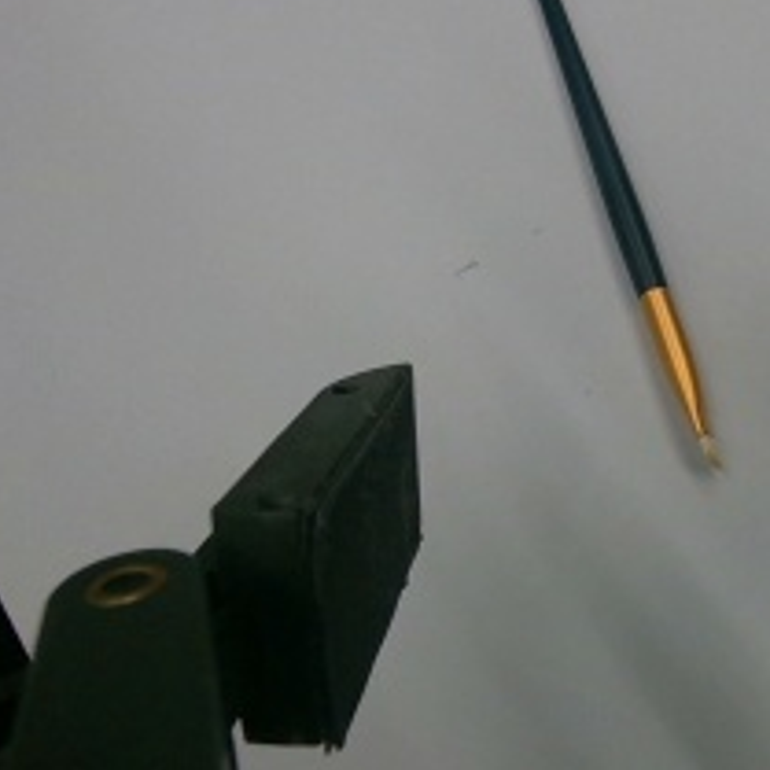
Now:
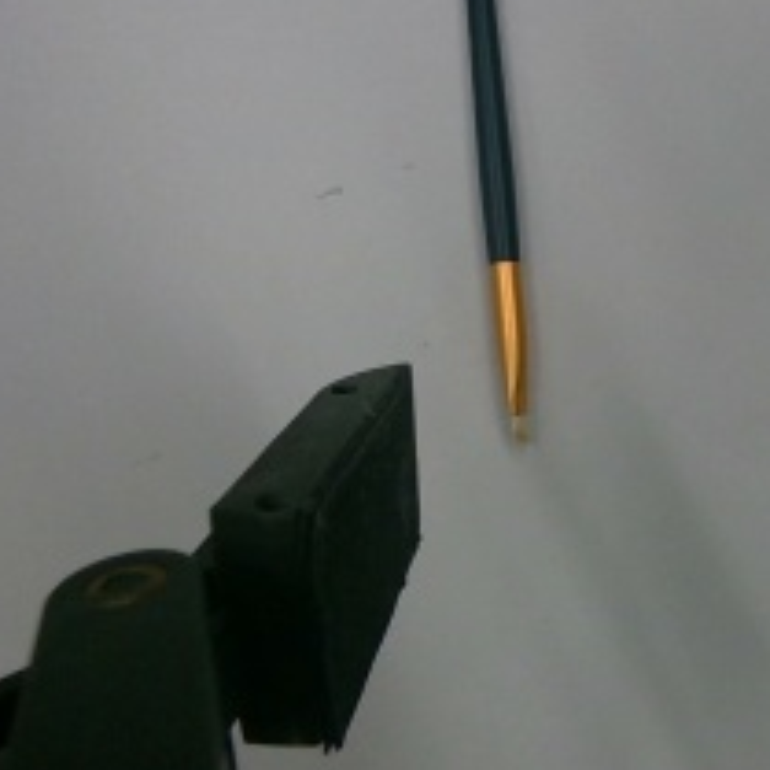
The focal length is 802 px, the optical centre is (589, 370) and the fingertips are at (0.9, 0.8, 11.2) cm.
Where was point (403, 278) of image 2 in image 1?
[552, 329]
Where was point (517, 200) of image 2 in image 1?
[651, 232]
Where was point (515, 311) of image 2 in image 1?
[676, 337]
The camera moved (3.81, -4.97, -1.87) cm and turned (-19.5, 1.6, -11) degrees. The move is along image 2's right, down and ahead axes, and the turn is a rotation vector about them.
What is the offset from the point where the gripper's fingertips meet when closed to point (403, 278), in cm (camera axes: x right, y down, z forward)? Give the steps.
Same point in image 1: (552, 329)
Lens distortion: small
Corrected for the turn = (552, 329) rotated by (19.5, -1.6, 11) degrees = (563, 31)
Shift in y = 31 - 278 = -247 px
Pixels from centre = 31 - 370 = -339 px
Depth = (focal length * move down - pixels from centre * move ahead) / shift = (802 * (-4.97) - (-339) * (-1.87)) / (-247) = (-3985.94 - 633.93) / (-247) = -4619.87 / (-247) = 18.7 cm
Right of the camera = (x - centre x) * depth / focal length = (403 - 589) * 18.7 / 802 = -4.3 cm
Down from the camera = (y - centre y) * depth / focal length = (278 - 370) * 18.7 / 802 = -2.1 cm
From the fingertips = (right, down, depth) - fingertips = (-4.3, -2.1, 18.7) - (0.9, 0.8, 11.2) = (-5.2, -2.9, 7.5) cm
Is that point where the fingertips would close? no
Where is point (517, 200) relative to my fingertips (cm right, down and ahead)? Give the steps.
Same point in image 1: (651, 232)
Lens distortion: small
Corrected for the turn = (651, 232) rotated by (19.5, -1.6, 11) degrees = (692, -62)
Shift in y = -62 - 200 = -262 px
Pixels from centre = -62 - 370 = -432 px
Depth = (focal length * move down - pixels from centre * move ahead) / shift = (802 * (-4.97) - (-432) * (-1.87)) / (-262) = (-3985.94 - 807.84) / (-262) = -4793.78 / (-262) = 18.3 cm
Right of the camera = (x - centre x) * depth / focal length = (517 - 589) * 18.3 / 802 = -1.6 cm
Down from the camera = (y - centre y) * depth / focal length = (200 - 370) * 18.3 / 802 = -3.9 cm
From the fingertips = (right, down, depth) - fingertips = (-1.6, -3.9, 18.3) - (0.9, 0.8, 11.2) = (-2.5, -4.7, 7.1) cm
Is that point where the fingertips would close? no
